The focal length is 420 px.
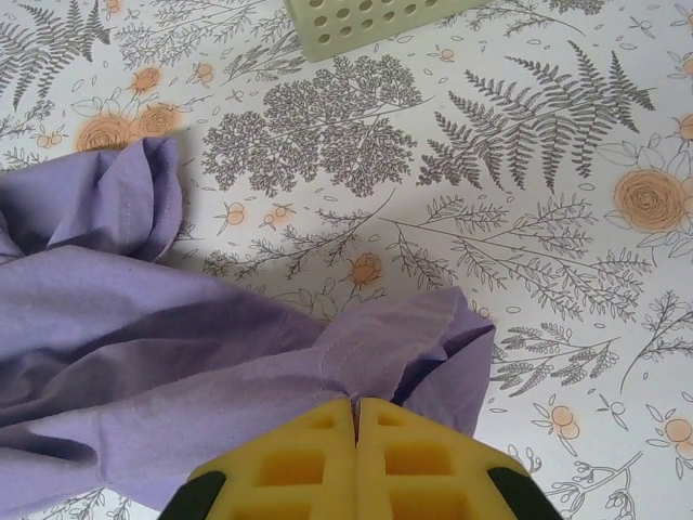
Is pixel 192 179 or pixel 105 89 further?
pixel 105 89

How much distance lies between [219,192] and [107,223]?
2.85 inches

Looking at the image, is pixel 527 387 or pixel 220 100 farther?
pixel 220 100

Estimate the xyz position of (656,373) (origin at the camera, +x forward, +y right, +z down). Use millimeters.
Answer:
(226, 166, 61)

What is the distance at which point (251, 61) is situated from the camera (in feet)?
1.00

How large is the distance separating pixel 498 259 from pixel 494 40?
0.16 m

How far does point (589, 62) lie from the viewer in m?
0.28

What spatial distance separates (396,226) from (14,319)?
229 millimetres

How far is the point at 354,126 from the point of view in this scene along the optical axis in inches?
11.16

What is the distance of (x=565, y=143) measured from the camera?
10.42 inches

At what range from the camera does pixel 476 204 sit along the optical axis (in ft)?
0.86

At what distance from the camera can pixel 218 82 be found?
304 mm

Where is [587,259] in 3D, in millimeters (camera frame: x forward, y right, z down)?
(245, 139, 0)

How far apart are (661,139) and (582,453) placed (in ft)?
0.64

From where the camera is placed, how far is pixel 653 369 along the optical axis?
0.743ft

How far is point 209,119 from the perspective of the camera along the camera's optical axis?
0.975 feet

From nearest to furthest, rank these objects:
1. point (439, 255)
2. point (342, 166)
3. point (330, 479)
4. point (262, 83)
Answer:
point (330, 479)
point (439, 255)
point (342, 166)
point (262, 83)

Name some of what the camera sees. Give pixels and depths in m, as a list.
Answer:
- t-shirt [162,347]: 0.241 m
